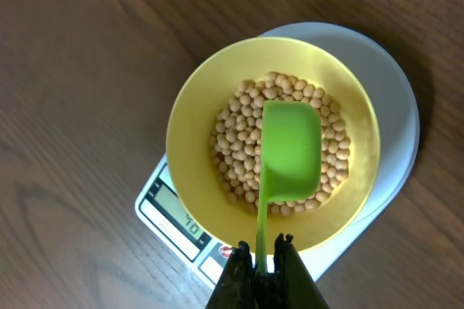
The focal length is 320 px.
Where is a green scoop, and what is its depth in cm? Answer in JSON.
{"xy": [288, 151], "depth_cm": 11.9}
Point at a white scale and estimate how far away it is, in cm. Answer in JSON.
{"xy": [396, 111], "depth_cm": 19.4}
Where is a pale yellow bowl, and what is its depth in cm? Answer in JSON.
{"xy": [197, 121], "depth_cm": 20.4}
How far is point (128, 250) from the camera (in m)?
0.297
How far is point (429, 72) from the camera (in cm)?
22.3
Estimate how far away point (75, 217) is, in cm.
31.2
